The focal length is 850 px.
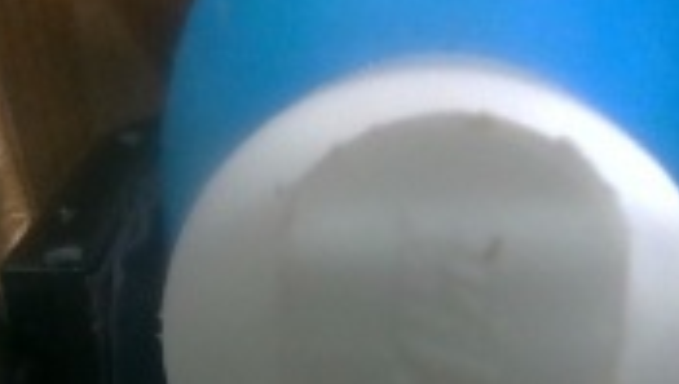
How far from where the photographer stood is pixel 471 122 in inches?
2.38

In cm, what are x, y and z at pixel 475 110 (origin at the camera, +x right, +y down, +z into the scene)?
(1.0, -0.6, 6.1)

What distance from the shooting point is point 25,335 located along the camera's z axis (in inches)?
2.78

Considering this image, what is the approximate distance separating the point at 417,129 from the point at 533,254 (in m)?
0.012

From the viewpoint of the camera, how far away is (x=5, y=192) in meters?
0.085

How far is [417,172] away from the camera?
0.201 feet

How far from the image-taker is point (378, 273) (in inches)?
2.48

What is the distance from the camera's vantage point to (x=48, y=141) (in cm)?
8.5

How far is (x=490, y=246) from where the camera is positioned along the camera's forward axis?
0.202 feet

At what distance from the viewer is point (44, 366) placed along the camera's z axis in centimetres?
7.1

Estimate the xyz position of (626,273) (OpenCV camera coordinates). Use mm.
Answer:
(21, 6, 61)

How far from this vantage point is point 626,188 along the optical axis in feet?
0.198

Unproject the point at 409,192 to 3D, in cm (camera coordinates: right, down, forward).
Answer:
(0.5, 0.0, 6.2)
